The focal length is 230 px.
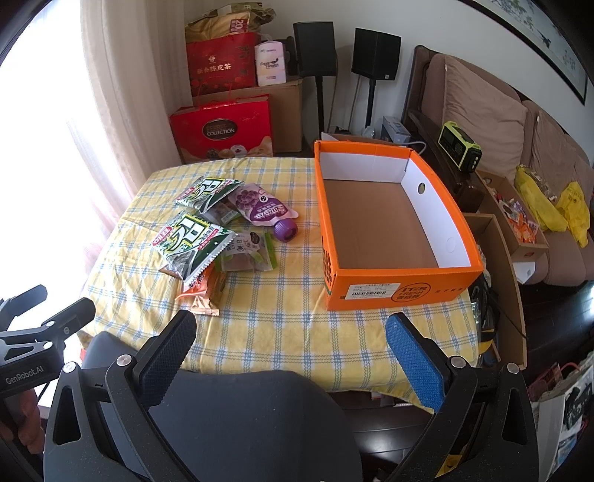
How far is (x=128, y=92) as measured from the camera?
335 millimetres

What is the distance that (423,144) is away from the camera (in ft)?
2.339

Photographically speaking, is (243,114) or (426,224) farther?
(243,114)

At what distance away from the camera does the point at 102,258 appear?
30.6 centimetres

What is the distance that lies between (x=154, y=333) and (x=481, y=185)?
0.719 metres

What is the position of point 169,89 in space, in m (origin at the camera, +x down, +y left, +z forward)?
(-0.506, 0.392, 0.533)

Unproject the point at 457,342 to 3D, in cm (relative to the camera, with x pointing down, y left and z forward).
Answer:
(11.3, -19.7, 19.9)

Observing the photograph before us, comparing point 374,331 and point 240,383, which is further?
point 374,331

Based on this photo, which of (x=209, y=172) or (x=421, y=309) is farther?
(x=209, y=172)

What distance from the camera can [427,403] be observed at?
5.5cm

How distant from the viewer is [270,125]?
634 millimetres

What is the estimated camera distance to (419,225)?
315 millimetres

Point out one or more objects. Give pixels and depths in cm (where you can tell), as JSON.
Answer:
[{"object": "yellow checked tablecloth", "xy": [282, 323], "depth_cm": 23.5}, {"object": "brown sofa", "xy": [483, 111]}, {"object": "orange box", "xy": [401, 289], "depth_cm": 20.3}]

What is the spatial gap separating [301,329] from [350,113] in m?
1.062

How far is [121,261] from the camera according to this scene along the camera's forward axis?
11.63 inches

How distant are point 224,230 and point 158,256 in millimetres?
133

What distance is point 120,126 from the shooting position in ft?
1.090

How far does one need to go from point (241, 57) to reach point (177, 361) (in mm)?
784
